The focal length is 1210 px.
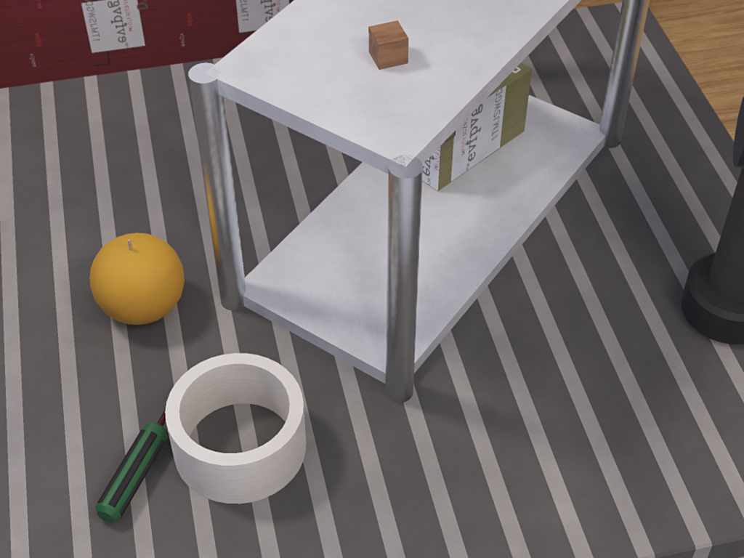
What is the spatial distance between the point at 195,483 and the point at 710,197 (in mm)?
507

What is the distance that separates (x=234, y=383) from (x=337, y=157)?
0.278 meters

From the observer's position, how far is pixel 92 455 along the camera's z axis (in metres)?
0.865

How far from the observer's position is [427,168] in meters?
1.018

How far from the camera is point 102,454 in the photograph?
86.6 centimetres

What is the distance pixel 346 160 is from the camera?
1.071 metres

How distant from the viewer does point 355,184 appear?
3.389 ft

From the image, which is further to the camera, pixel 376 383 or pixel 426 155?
pixel 376 383

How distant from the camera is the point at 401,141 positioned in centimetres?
74.8

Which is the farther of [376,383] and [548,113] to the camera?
[548,113]

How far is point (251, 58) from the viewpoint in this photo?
803mm

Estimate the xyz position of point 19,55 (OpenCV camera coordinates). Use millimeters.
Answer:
(-393, -249, 1350)

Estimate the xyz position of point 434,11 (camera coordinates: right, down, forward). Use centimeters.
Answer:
(4.3, -18.4, 83.7)

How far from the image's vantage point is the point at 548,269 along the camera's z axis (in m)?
0.985

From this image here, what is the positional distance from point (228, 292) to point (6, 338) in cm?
17.5

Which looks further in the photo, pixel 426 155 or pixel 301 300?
pixel 301 300

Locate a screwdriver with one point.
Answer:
[131, 471]

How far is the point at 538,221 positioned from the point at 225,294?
270mm
